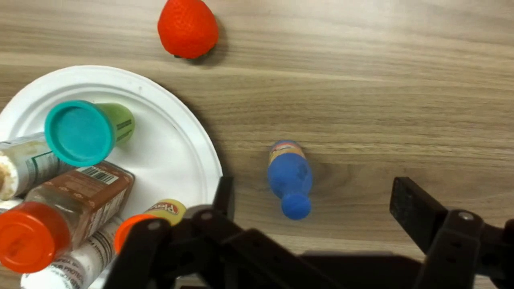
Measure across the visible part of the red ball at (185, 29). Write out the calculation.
Physical span ~ 4.5 cm
Endpoints: (158, 29), (218, 29)
Span in pixels = 218 - 158 = 60 px
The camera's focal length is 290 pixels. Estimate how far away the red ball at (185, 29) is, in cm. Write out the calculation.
Distance = focal length * physical span / span in pixels = 290 * 4.5 / 60 = 21.8 cm
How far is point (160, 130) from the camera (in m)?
0.273
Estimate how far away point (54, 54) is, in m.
0.264
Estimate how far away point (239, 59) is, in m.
0.257
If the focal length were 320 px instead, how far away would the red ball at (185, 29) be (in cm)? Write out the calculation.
Distance = focal length * physical span / span in pixels = 320 * 4.5 / 60 = 24.0 cm
